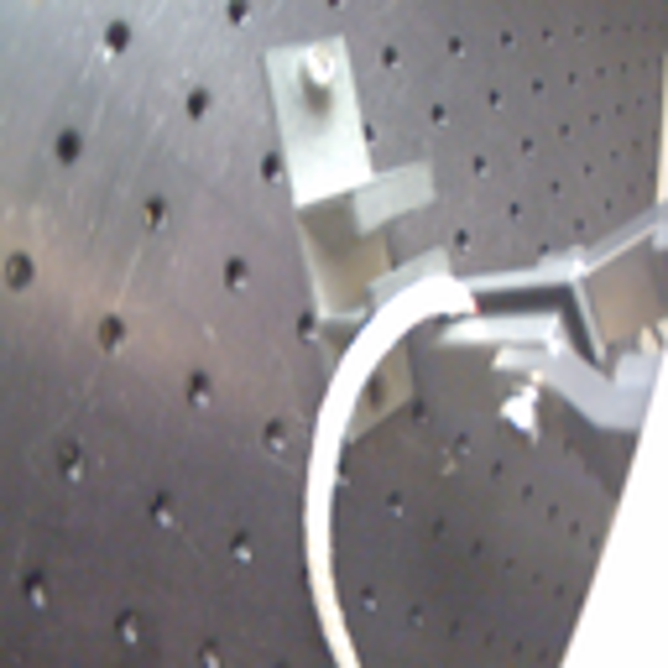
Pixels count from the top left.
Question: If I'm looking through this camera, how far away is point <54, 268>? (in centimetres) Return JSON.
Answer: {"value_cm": 11.0}

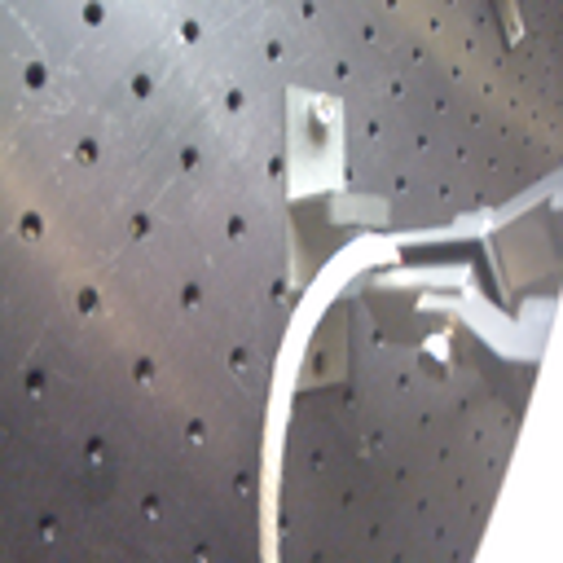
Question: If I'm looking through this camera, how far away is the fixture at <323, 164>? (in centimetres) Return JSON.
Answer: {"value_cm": 17.4}

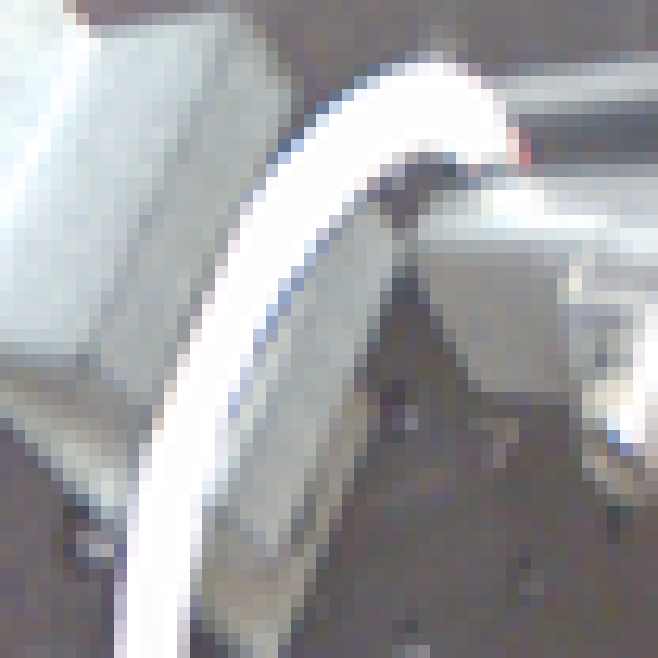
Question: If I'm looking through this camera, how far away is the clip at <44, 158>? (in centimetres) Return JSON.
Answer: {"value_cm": 12.7}

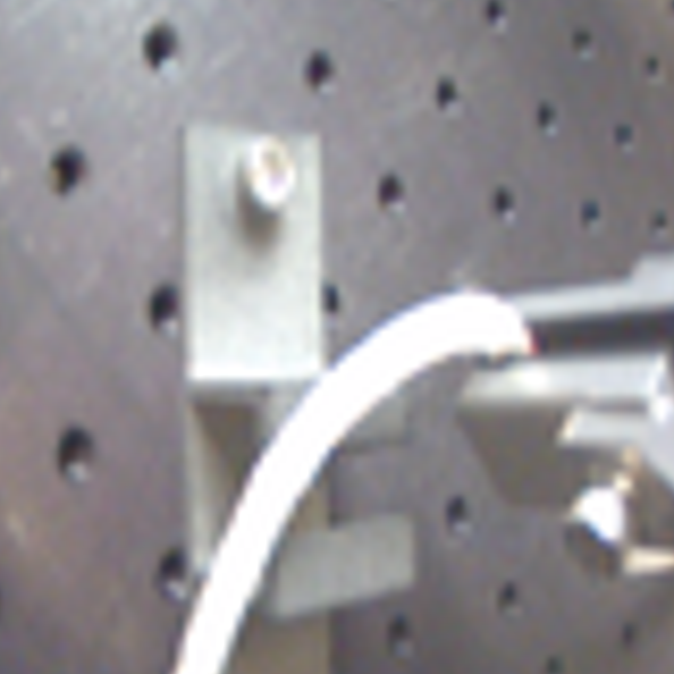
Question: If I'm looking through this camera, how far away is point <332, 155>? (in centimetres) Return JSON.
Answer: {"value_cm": 16.9}

